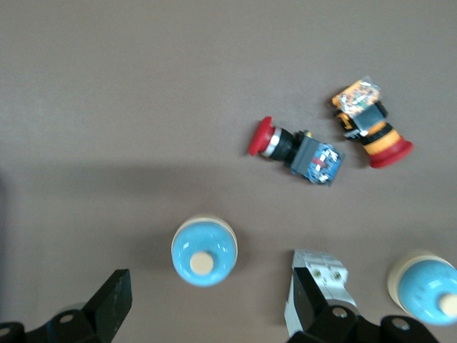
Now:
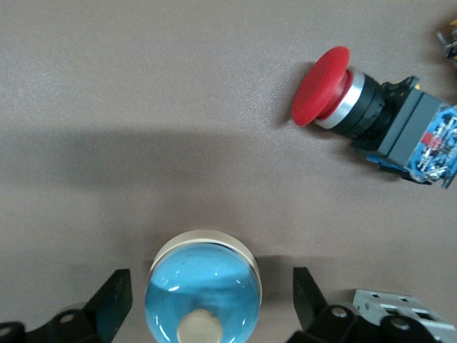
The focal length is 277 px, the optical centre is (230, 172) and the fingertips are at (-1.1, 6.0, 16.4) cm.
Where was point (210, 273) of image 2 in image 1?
[208, 235]
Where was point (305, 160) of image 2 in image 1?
[260, 174]
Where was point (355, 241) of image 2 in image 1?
[292, 219]
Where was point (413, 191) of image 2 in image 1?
[323, 190]
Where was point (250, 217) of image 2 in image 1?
[230, 207]
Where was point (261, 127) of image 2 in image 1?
[234, 156]
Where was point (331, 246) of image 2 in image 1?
[278, 223]
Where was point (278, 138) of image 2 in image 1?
[243, 162]
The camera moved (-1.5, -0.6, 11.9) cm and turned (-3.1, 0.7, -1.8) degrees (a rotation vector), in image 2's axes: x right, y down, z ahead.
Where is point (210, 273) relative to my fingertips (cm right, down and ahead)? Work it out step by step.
In image 1: (208, 235)
Lens distortion: small
Corrected for the turn = (208, 235) rotated by (3.1, -0.7, 1.8) degrees = (203, 219)
Shift in y = 219 - 273 = -54 px
Pixels from centre = 219 - 172 = 47 px
Depth = (focal length * move down - pixels from centre * move ahead) / shift = (277 * (-0.6) - 47 * 11.9) / (-54) = (-166.2 - 559.3) / (-54) = -725.5 / (-54) = 13.4 cm
Right of the camera = (x - centre x) * depth / focal length = (210 - 230) * 13.4 / 277 = -1.0 cm
Down from the camera = (y - centre y) * depth / focal length = (273 - 172) * 13.4 / 277 = 4.9 cm
Offset = (right, down, depth) - fingertips = (-1.0, 4.9, 13.4) - (-1.1, 6.0, 16.4) = (0.1, -1.1, -3.0) cm
Would the fingertips close on that exact spot? maybe
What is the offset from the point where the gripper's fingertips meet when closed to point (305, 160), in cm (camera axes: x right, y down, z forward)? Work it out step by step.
In image 1: (260, 174)
Lens distortion: small
Corrected for the turn = (260, 174) rotated by (3.1, -0.7, 1.8) degrees = (257, 160)
Shift in x = 257 - 305 = -48 px
Pixels from centre = 257 - 230 = 27 px
Depth = (focal length * move right - pixels from centre * move ahead) / shift = (277 * (-1.5) - 27 * 11.9) / (-48) = (-415.5 - 321.3) / (-48) = -736.8 / (-48) = 15.3 cm
Right of the camera = (x - centre x) * depth / focal length = (305 - 230) * 15.3 / 277 = 4.1 cm
Down from the camera = (y - centre y) * depth / focal length = (160 - 172) * 15.3 / 277 = -0.7 cm
Offset = (right, down, depth) - fingertips = (4.1, -0.7, 15.3) - (-1.1, 6.0, 16.4) = (5.2, -6.7, -1.1) cm
Would the fingertips close on that exact spot? no
